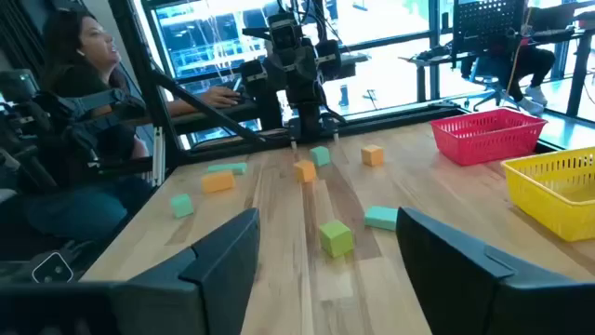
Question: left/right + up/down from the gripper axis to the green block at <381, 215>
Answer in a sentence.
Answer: It's 3.7 in right and 5.6 in down.

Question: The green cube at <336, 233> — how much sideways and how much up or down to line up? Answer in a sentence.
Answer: Shift it 1.1 in right and 5.6 in down.

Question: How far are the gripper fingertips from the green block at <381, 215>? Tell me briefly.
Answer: Estimated at 12.2 in.

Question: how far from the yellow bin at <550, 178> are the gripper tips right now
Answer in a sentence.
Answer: That's about 16.7 in.

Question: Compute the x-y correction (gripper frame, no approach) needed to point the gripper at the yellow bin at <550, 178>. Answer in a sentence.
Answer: It's 12.4 in right and 3.7 in down.

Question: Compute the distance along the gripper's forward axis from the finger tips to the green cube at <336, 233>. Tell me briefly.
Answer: About 8.5 in, forward only.

